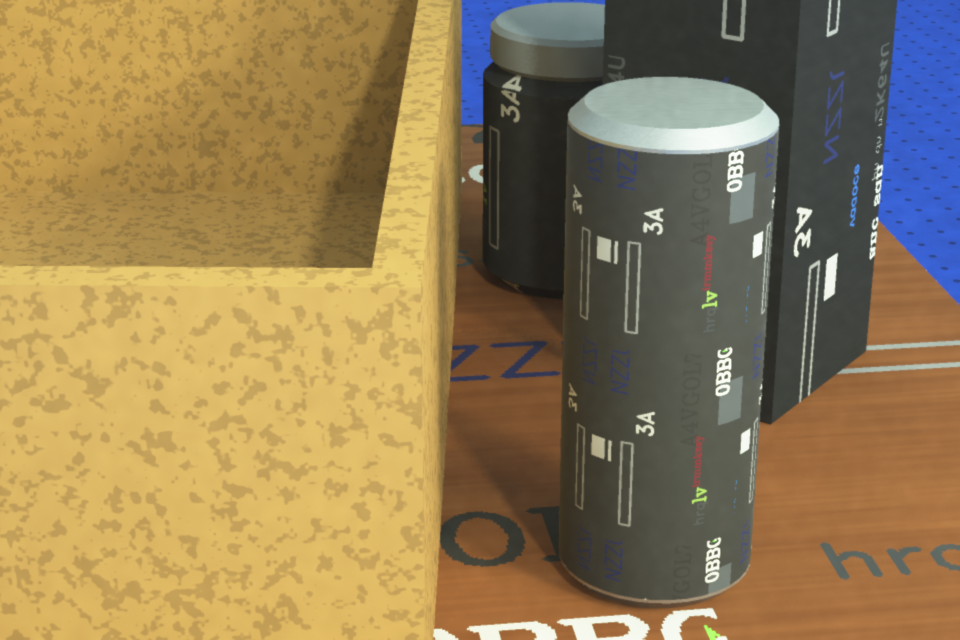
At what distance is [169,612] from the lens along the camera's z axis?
440 mm

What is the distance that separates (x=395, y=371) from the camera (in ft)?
1.364

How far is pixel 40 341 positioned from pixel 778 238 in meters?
0.260

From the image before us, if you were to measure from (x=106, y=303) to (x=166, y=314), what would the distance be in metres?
0.013

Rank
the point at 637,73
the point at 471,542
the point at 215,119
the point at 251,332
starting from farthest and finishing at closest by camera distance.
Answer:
the point at 215,119, the point at 637,73, the point at 471,542, the point at 251,332

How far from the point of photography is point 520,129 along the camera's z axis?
27.06 inches

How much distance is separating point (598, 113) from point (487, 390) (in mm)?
184

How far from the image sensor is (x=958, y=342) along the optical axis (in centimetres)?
67.8

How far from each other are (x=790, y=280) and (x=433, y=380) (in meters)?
0.159

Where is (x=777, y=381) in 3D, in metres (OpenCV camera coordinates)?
(0.095, 0.020, 0.613)

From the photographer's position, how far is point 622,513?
50.3 cm

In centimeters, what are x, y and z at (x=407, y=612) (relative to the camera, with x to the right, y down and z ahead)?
(-1.7, 6.7, 44.0)

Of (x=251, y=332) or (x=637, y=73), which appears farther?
(x=637, y=73)

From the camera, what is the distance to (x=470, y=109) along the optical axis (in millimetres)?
3515

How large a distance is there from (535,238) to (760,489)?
0.524ft

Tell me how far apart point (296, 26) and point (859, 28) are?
10.53 inches

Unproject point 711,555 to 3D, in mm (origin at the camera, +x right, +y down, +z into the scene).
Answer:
(61, 62, 509)

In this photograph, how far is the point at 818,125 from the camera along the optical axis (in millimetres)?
593

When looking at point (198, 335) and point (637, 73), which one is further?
point (637, 73)

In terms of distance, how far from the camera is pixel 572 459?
1.676 ft

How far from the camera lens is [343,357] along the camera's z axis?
41.4 cm

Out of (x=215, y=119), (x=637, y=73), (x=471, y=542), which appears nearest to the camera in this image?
(x=471, y=542)

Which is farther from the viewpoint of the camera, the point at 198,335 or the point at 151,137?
the point at 151,137
